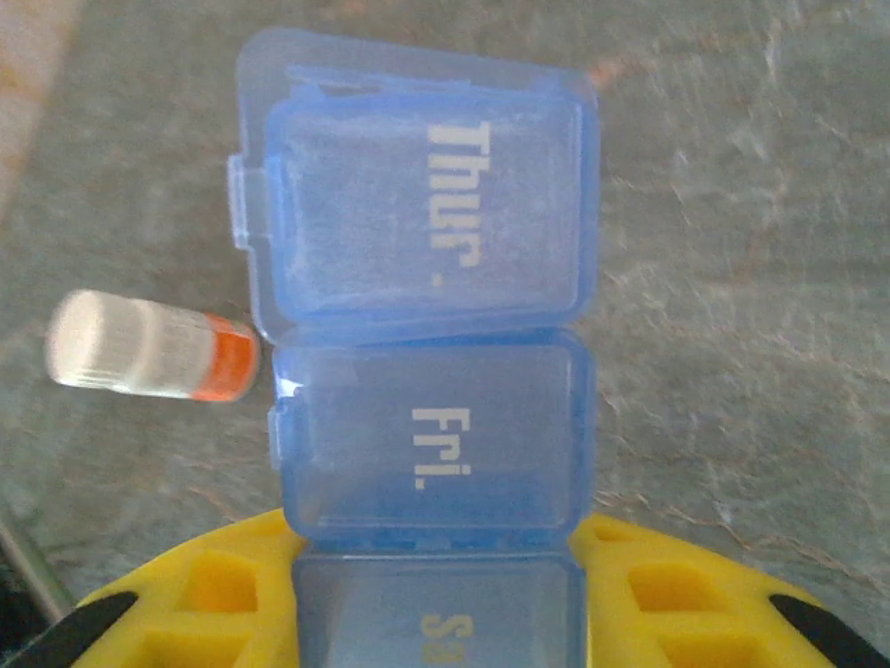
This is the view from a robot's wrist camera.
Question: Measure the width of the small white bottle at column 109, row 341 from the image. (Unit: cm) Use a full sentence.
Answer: A grasp on the small white bottle at column 109, row 341 requires a jaw opening of about 4.2 cm.

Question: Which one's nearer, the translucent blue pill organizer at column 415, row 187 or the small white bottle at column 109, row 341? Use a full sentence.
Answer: Between the translucent blue pill organizer at column 415, row 187 and the small white bottle at column 109, row 341, the lens is nearest to the translucent blue pill organizer.

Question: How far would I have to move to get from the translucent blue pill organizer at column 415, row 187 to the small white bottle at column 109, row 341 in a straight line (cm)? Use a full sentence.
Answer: The straight-line distance between the translucent blue pill organizer at column 415, row 187 and the small white bottle at column 109, row 341 is 21.2 cm.

